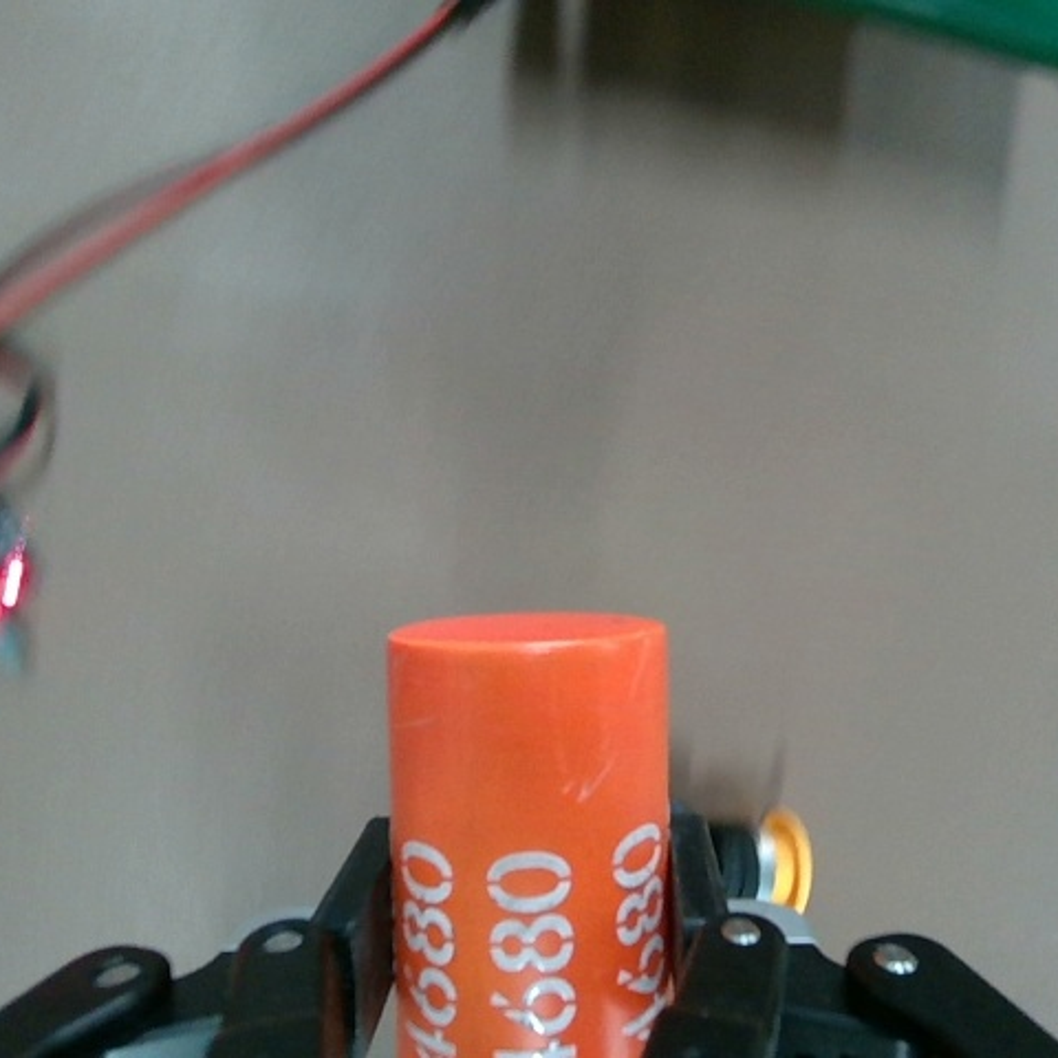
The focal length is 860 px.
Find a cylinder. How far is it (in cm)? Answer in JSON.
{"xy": [527, 717], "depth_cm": 11.9}
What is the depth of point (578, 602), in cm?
28.2
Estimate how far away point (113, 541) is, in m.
0.239
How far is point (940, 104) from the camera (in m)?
0.305
